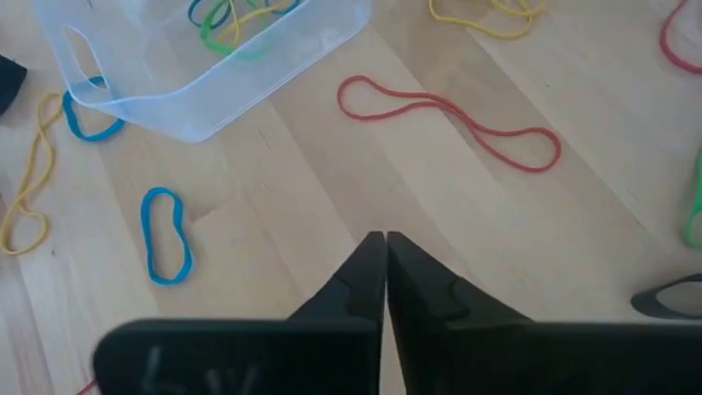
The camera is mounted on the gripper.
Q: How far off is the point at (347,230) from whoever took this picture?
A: 9.0 inches
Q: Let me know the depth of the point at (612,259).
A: 7.6 inches
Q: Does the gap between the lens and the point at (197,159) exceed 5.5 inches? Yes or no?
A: yes
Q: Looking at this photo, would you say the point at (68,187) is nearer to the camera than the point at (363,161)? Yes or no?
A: no
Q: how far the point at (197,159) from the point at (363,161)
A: 4.9 inches
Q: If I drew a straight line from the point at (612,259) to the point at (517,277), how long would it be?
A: 2.0 inches
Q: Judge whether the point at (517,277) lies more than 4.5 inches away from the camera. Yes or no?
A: yes
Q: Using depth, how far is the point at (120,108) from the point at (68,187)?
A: 5.3 inches
